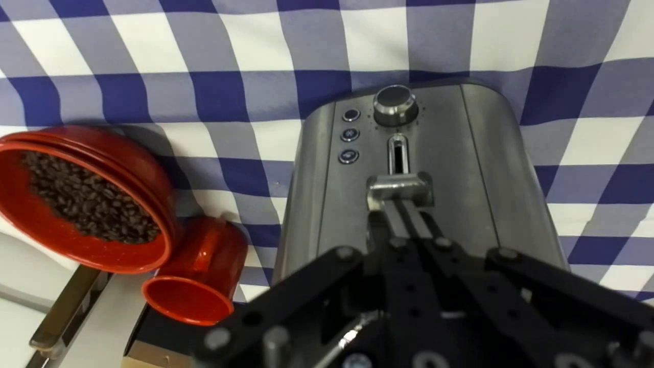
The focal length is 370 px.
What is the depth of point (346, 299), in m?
0.120
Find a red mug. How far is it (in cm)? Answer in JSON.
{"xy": [180, 292], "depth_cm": 39.0}
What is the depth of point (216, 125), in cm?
31.4
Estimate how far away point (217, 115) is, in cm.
30.8
